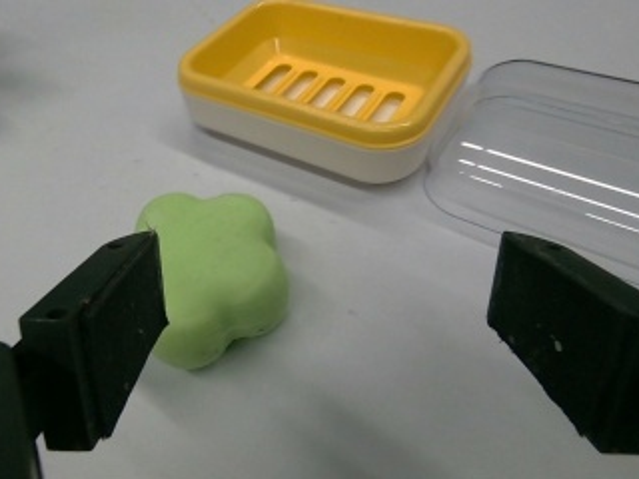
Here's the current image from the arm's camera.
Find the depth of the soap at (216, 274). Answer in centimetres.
13.7
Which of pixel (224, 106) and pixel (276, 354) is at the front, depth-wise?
pixel (276, 354)
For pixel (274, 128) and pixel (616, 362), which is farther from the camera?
pixel (274, 128)
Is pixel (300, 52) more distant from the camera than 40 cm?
nope
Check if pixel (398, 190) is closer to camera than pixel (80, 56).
yep
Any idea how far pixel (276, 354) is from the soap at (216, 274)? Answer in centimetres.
3.9
